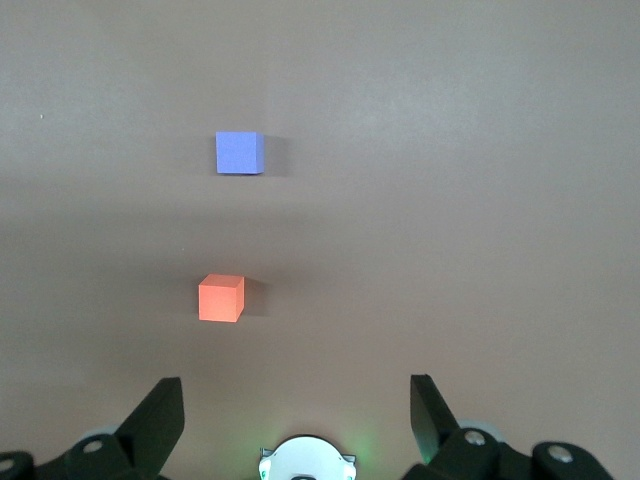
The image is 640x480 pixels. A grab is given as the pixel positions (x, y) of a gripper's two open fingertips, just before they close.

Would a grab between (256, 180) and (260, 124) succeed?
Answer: Yes

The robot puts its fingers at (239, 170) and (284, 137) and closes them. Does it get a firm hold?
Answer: No

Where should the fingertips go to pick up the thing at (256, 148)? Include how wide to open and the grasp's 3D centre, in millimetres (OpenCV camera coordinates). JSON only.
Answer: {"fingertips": [[240, 124], [243, 179]], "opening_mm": 84, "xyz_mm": [-125, -138, 598]}

